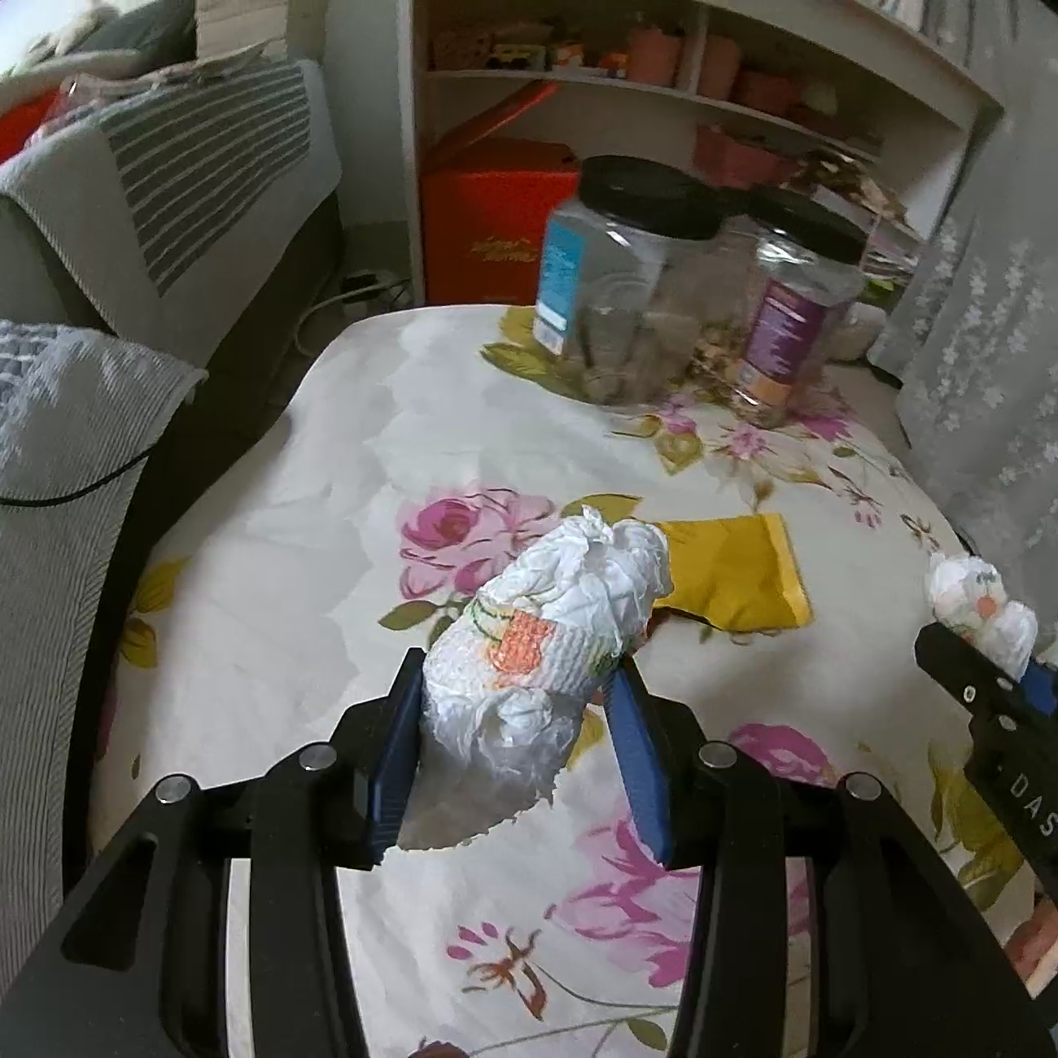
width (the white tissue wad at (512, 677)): 3.2 centimeters
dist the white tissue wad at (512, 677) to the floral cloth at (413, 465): 22.8 centimeters
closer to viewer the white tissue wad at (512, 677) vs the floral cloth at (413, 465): the white tissue wad
